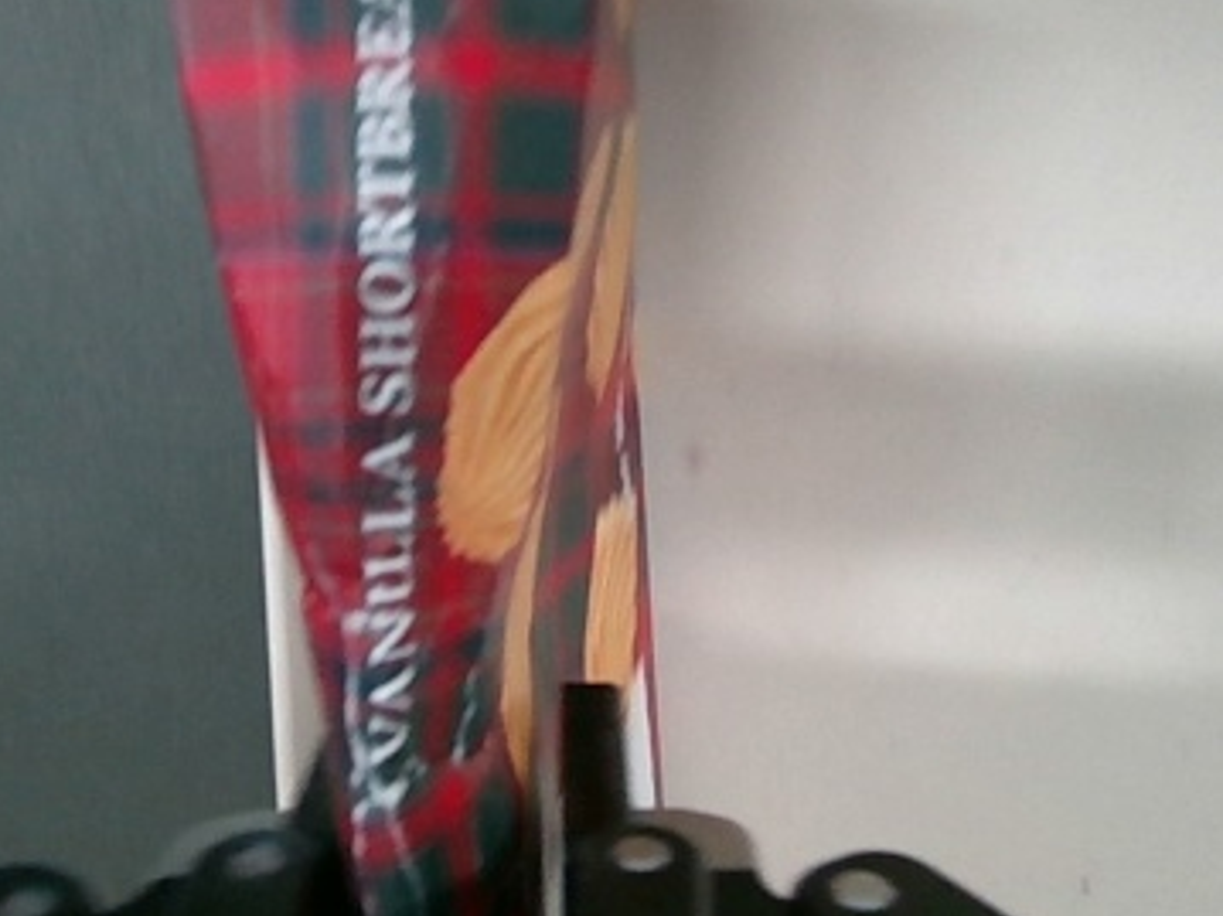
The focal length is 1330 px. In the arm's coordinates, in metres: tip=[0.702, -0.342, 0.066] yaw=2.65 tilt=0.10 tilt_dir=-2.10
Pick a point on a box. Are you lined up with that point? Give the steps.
Box: at (407, 304)
Where the gripper would land: (470, 743)
Offset right in the picture ≈ 0.000 m
Offset up in the picture ≈ 0.058 m
Picture right, in the arm's axes = (cos(yaw), sin(yaw)) = (cos(2.65), sin(2.65)) = (-0.882, 0.472)
Picture up, in the arm's axes = (-sin(yaw), cos(yaw)) = (-0.472, -0.882)
Move = offset right × picture right + offset up × picture up = 0.000 × (-0.882, 0.472) + 0.058 × (-0.472, -0.882) = (-0.027, -0.051) m
New position = tip + move = (0.702, -0.342) + (-0.027, -0.051) = (0.675, -0.393) m
Length of the move = √((-0.027)² + (-0.051)²) = 0.058 m
Lined up (within 0.02 m)? 0.058 ≥ 0.02, so no
